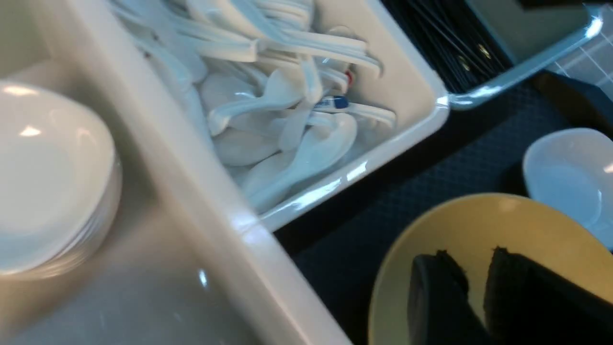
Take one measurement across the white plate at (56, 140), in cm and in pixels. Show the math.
Physical size ≈ 11.4 cm
Edges: (57, 95), (57, 252)
Size in pixels = 252 − 95 = 157 px
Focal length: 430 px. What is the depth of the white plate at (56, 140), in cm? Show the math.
Distance = focal length × physical size / size in pixels = 430 × 11.4 / 157 = 31.2 cm
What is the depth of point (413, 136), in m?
0.373
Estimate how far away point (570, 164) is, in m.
0.475
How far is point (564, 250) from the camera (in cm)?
37.3
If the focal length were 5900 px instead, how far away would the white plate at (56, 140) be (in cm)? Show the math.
Distance = focal length × physical size / size in pixels = 5900 × 11.4 / 157 = 428.4 cm
